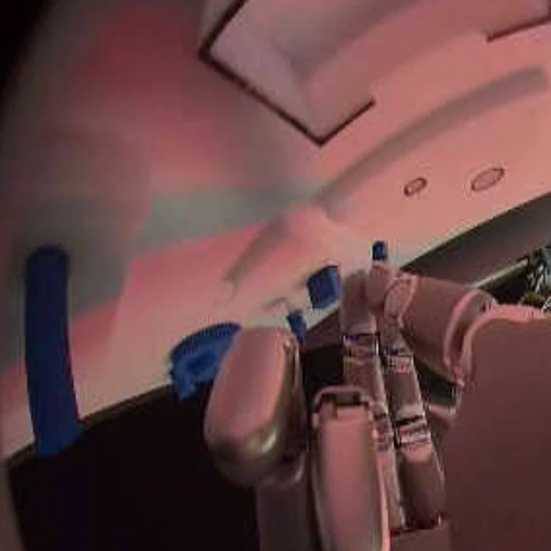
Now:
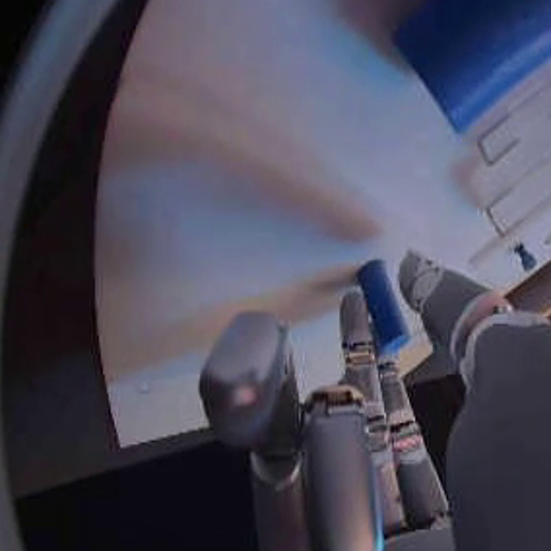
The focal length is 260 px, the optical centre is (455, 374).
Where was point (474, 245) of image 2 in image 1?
[312, 176]
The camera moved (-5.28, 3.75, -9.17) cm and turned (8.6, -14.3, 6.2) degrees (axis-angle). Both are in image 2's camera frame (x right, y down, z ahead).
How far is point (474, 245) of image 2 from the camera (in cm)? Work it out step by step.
In image 1: (312, 176)
Lens distortion: too large to triangulate
Depth by eye ≈ 19.2 cm
